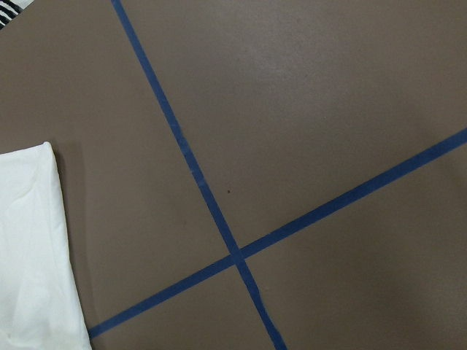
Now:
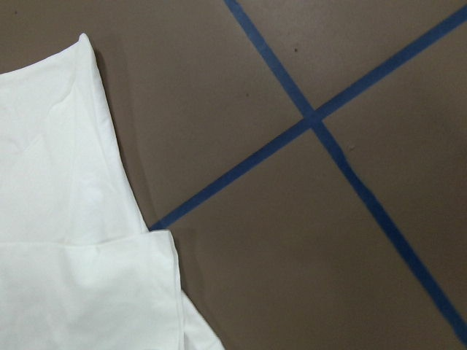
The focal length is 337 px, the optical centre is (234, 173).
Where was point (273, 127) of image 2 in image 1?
[204, 258]
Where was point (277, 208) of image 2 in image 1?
[201, 333]
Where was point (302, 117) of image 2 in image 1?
[228, 253]
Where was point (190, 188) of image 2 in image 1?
[128, 300]
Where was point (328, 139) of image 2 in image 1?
[249, 278]
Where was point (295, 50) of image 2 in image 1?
[228, 192]
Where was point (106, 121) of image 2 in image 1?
[59, 226]
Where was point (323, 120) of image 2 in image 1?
[246, 260]
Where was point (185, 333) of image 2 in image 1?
out of view
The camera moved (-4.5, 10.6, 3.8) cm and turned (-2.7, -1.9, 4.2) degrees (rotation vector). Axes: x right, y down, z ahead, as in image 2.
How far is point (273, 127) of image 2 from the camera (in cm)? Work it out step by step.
In image 1: (204, 258)
Lens distortion: small
With the camera's turn undone = (204, 258) rotated by (2.7, 1.9, -4.2) degrees = (221, 243)
Disparity in y = 243 − 127 = 116 px
Pixels from centre = 243 − 173 = 70 px
Depth = (focal length × move down − pixels from centre × move ahead) / disparity = (337 × 10.6 − 70 × 3.8) / 116 = (3572.2 − 266) / 116 = 3306.2 / 116 = 28.5 cm
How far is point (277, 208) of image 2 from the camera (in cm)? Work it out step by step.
In image 1: (201, 333)
Lens distortion: small
With the camera's turn undone = (201, 333) rotated by (2.7, 1.9, -4.2) degrees = (224, 315)
Disparity in y = 315 − 208 = 107 px
Pixels from centre = 315 − 173 = 142 px
Depth = (focal length × move down − pixels from centre × move ahead) / disparity = (337 × 10.6 − 142 × 3.8) / 107 = (3572.2 − 539.6) / 107 = 3032.6 / 107 = 28.3 cm
